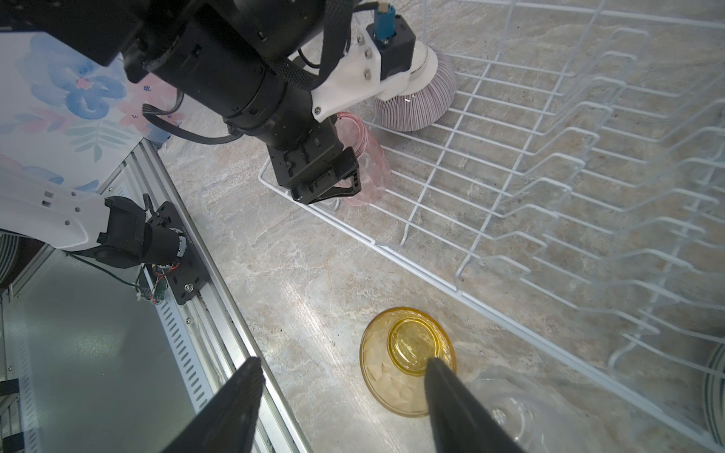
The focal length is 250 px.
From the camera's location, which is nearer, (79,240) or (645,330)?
(645,330)

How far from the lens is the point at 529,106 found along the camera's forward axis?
0.32 metres

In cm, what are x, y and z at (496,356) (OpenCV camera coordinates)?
(16.6, 13.2, 27.4)

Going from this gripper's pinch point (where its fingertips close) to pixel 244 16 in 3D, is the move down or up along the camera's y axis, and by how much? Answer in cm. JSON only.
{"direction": "up", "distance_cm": 14.5}

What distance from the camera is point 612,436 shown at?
23.1cm

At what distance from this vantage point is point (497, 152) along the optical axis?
0.32m

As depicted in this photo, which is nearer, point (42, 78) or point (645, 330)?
point (645, 330)

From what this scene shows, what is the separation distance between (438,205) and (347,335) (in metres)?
0.20

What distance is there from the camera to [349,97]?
0.21 m

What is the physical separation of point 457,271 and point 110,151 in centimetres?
75.0

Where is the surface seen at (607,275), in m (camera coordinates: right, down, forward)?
(0.270, 0.047, 0.259)

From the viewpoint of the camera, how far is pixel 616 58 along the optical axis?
0.30 meters

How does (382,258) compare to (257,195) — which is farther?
(257,195)

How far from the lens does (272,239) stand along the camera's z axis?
40.9cm

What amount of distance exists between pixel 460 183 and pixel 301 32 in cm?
26.9

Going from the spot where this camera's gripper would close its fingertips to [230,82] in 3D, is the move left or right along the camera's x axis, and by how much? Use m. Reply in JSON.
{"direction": "left", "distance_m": 0.068}

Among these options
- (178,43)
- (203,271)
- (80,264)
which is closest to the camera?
(178,43)

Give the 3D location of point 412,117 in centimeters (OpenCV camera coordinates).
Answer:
(8.8, -13.0, 32.3)

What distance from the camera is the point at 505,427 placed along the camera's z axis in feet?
0.85

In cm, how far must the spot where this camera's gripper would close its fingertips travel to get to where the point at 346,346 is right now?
25.4

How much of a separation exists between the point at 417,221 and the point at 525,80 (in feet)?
0.73

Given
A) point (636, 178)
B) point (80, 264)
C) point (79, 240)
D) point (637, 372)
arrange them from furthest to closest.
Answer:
point (80, 264)
point (79, 240)
point (636, 178)
point (637, 372)

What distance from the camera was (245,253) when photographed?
421 mm

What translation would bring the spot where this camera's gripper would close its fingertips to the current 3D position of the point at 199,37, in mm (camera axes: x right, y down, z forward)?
(-73, -142, 37)

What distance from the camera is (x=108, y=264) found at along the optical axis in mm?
374

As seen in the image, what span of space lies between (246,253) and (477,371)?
356 mm

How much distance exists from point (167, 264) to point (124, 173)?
306 millimetres
